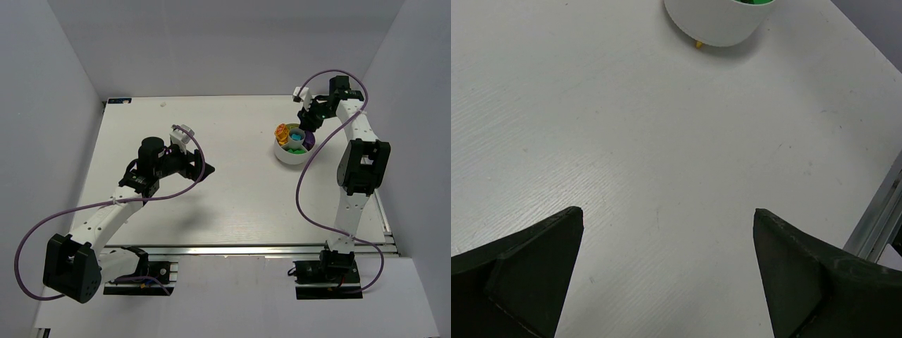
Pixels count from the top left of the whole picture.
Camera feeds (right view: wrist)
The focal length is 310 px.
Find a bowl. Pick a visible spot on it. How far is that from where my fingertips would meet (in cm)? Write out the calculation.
Where the fingertips would meet: at (666, 213), depth: about 14.9 cm
Bowl: at (715, 23), depth: about 40.1 cm
Forward = object depth - fingertip depth = 40.1 - 14.9 = 25.2 cm
Right of the fingertips: about 5.5 cm
Down from the fingertips: about -22.0 cm
Total distance = sqrt(forward^2 + right^2 + down^2) = sqrt(25.2^2 + 5.5^2 + (-22.0)^2) = 33.9 cm
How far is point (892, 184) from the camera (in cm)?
48.4
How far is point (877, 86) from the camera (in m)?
0.548
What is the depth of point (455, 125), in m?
0.310
